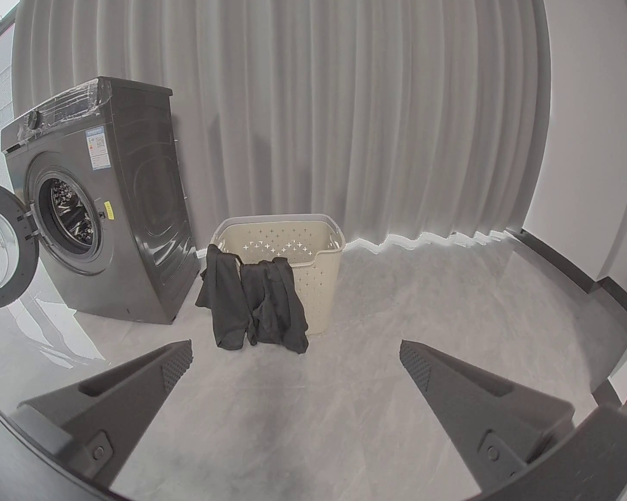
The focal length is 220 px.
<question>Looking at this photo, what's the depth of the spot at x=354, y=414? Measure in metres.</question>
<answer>The camera is separated from the spot at x=354, y=414 by 0.536 meters.</answer>
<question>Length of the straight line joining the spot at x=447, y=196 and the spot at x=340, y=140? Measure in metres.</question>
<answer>distance from the spot at x=447, y=196 to the spot at x=340, y=140 is roughly 0.738 meters</answer>
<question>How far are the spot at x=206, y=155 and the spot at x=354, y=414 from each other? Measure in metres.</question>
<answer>The spot at x=206, y=155 and the spot at x=354, y=414 are 1.190 meters apart.</answer>
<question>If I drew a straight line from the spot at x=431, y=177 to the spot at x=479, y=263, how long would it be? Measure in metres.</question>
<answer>As the crow flies, the spot at x=431, y=177 to the spot at x=479, y=263 is 0.583 meters.</answer>
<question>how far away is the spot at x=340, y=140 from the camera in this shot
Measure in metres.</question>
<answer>The z-distance from the camera to the spot at x=340, y=140 is 0.974 meters.</answer>
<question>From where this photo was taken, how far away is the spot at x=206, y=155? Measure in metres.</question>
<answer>The depth of the spot at x=206, y=155 is 0.962 meters.</answer>
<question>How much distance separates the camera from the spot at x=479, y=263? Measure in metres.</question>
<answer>The picture puts the spot at x=479, y=263 at a depth of 1.171 meters.</answer>
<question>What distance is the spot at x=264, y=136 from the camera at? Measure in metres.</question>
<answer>In camera coordinates, the spot at x=264, y=136 has a depth of 0.925 meters.</answer>
